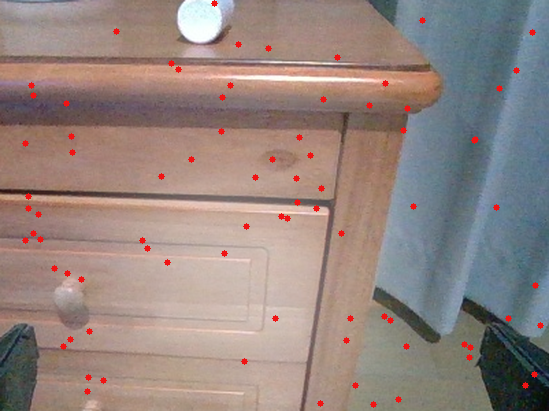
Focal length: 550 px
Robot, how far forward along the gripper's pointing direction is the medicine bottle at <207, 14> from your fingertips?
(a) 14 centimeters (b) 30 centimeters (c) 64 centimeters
(b)
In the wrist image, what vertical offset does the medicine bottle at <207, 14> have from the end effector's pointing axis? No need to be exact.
up 1 centimeter
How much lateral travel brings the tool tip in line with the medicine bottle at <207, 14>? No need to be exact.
left 1 centimeter
